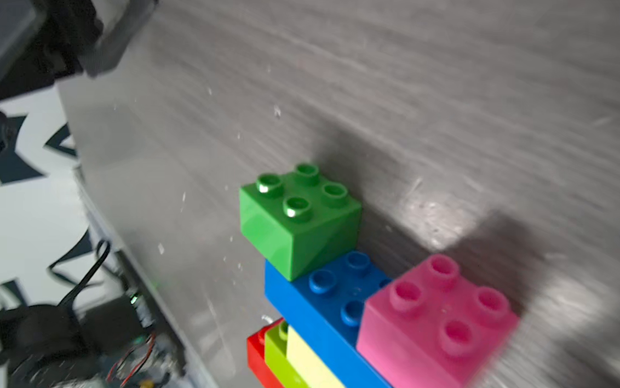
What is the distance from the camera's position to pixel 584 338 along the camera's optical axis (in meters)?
0.080

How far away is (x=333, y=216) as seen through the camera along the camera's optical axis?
5.10 inches

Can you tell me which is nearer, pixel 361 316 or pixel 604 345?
pixel 604 345

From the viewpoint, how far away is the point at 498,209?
0.303 ft

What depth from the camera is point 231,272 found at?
0.269 meters

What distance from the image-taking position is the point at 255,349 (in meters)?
0.183

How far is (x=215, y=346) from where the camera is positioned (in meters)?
0.360

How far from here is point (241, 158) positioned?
20.2 centimetres

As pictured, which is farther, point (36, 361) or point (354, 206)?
point (36, 361)

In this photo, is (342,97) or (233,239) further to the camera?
(233,239)

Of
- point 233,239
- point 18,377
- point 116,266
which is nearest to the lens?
point 233,239

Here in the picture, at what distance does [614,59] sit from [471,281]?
0.065 metres

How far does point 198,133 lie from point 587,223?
0.211 m

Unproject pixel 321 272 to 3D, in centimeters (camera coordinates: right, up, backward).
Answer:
(0.5, -2.6, -12.9)

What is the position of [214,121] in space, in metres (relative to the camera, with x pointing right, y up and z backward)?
(-0.049, 0.035, -0.216)

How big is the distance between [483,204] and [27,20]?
0.627ft

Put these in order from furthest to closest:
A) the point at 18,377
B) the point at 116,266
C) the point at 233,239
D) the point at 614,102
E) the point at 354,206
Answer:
1. the point at 116,266
2. the point at 18,377
3. the point at 233,239
4. the point at 354,206
5. the point at 614,102

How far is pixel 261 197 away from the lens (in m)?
0.136

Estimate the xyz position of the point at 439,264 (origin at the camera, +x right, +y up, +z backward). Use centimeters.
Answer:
(3.9, -2.0, -10.4)

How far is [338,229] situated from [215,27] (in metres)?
0.111

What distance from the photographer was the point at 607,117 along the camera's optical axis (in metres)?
0.068

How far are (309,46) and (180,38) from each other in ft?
0.361

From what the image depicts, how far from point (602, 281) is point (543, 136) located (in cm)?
3.5
